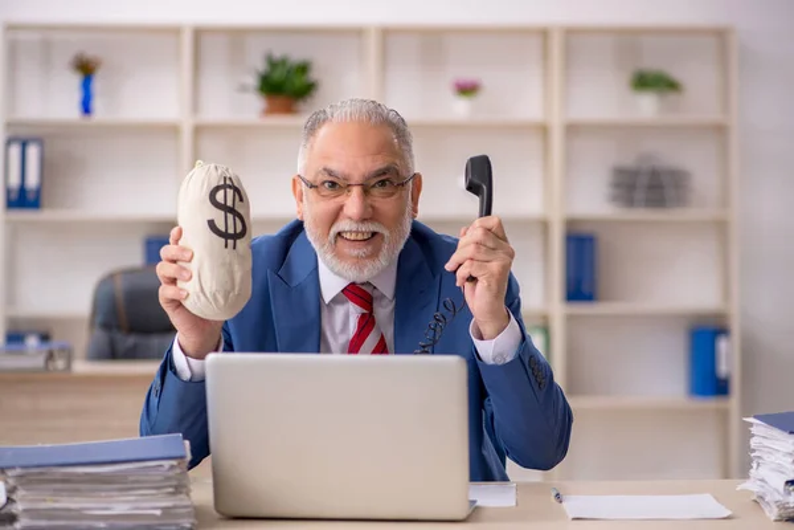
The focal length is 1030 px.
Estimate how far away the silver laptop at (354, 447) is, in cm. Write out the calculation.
Opposite edges: (209, 436), (468, 436)
Physical size: about 34.0 cm
Size in pixels = 468 - 209 = 259 px
Depth = focal length * physical size / size in pixels = 1030 * 34.0 / 259 = 135.2 cm
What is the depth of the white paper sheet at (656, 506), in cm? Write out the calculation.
Opposite edges: (563, 508), (725, 506)
Physical size: about 23.1 cm
Size in pixels = sqrt((725 - 563)^2 + (508 - 506)^2) = 162 px
Depth = focal length * physical size / size in pixels = 1030 * 23.1 / 162 = 146.9 cm
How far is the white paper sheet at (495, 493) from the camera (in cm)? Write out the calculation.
Opposite edges: (468, 494), (516, 494)
Physical size: about 7.3 cm
Size in pixels = 516 - 468 = 48 px
Depth = focal length * physical size / size in pixels = 1030 * 7.3 / 48 = 156.6 cm
